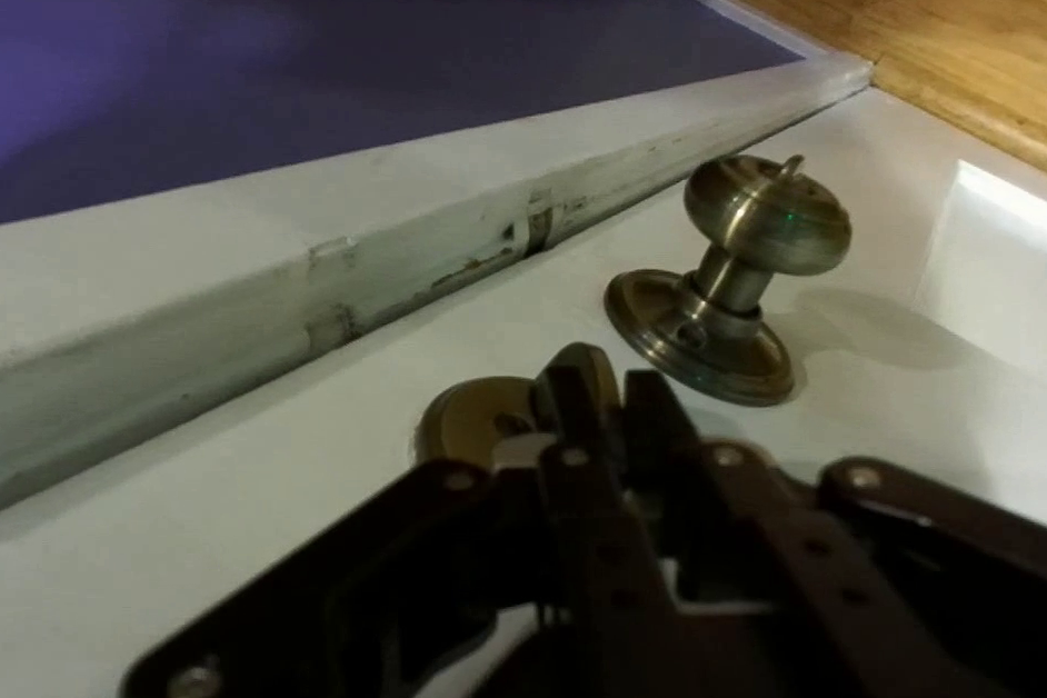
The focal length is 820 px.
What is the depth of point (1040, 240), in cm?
71.1
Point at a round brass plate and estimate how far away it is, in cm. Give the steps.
Location: (735, 371)
Endpoints: (608, 288), (790, 392)
Apparent span = √((790 − 608)² + (392 − 288)²) = 210 px
Actual span ≈ 6.6 cm
Depth = focal length × actual span ÷ apparent span = 820 × 6.6 ÷ 210 = 25.8 cm
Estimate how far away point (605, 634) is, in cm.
8.2
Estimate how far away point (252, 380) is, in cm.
18.7
